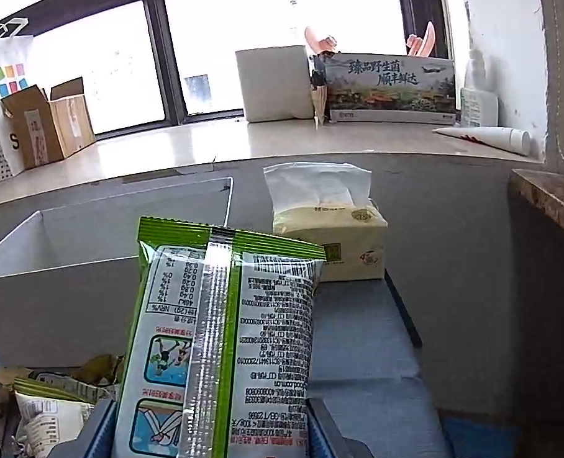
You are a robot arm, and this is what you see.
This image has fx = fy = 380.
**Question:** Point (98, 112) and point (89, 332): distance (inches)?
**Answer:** 37.0

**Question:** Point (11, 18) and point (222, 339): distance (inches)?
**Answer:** 52.0

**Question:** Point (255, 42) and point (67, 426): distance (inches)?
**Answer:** 41.4

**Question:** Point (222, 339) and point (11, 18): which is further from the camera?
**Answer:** point (11, 18)

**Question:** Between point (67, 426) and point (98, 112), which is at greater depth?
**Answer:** point (98, 112)

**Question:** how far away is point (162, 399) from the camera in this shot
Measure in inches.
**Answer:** 3.9

